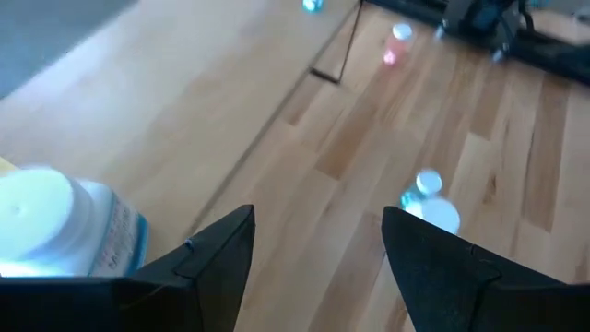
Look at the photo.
Q1. Suppose one were moved onto the camera's line of sight to the other, both keeping their distances. Which of the white bottle at <75, 233> or the pink bottle at <398, 41> would do the blocking?
A1. The white bottle.

Q2. If the white bottle at <75, 233> were stacked directly on top of the smaller bottle at <427, 185>, which way would the white bottle at <75, 233> have to shift sideways in the image: left or right?
A2. Right.

Q3. Advising a photographer using on-camera flash on two matching objects: which risks being overexposed, the white bottle at <75, 233> or the smaller bottle at <427, 185>?
A3. The white bottle.

Q4. If the photo is flipped horizontally, on which side of the white bottle at <75, 233> would the smaller bottle at <427, 185> appear: right or left?
A4. Left.

